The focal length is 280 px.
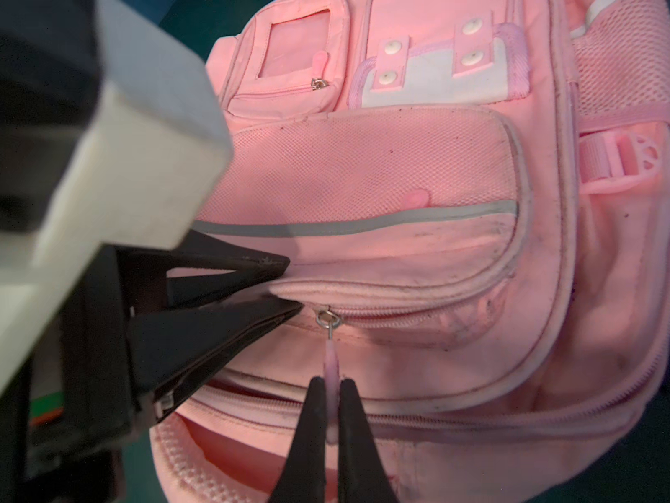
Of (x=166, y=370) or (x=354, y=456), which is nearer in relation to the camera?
(x=354, y=456)

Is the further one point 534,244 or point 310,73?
point 310,73

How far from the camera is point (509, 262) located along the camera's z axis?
0.122 metres

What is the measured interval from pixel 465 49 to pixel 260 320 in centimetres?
21.0

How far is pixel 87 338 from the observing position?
3.12 inches

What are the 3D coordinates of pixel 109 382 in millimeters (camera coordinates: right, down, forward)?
(-65, 35, 77)

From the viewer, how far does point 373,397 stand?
0.429 ft

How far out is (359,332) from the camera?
0.468ft

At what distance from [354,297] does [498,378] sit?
67 mm

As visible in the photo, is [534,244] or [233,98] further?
[233,98]

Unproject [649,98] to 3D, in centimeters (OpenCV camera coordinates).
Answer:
(14.4, -6.6, 13.8)

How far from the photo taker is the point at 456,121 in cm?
16.5

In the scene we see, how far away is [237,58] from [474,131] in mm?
239

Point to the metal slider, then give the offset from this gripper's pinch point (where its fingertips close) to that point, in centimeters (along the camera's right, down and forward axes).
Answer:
[327,320], offset (-0.3, -1.8, 4.5)

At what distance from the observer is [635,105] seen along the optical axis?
0.140m

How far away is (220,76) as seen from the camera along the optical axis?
10.77 inches

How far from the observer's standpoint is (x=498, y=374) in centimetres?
12.4

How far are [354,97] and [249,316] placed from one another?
6.59 inches
